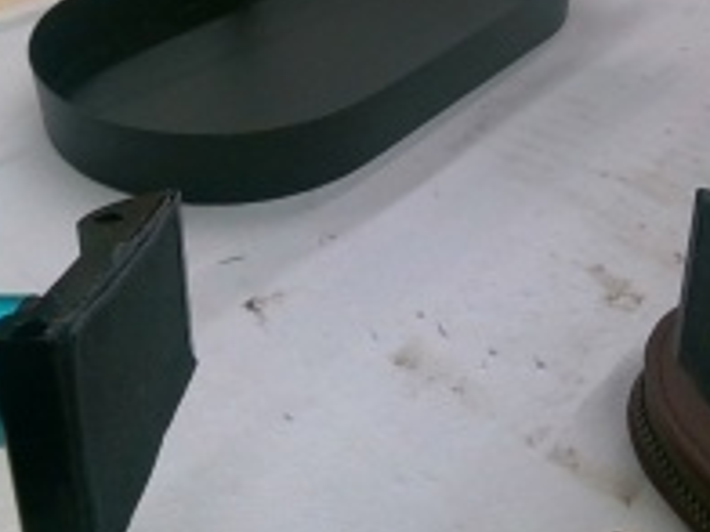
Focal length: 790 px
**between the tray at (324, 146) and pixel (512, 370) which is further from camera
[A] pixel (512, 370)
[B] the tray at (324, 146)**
B

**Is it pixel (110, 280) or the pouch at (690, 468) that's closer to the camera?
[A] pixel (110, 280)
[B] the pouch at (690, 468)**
A

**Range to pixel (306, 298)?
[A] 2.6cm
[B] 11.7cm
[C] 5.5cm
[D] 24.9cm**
D

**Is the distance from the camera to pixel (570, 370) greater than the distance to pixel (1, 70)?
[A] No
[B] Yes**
A

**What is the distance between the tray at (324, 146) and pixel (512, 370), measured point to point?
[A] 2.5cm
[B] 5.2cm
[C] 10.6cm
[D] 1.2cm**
C

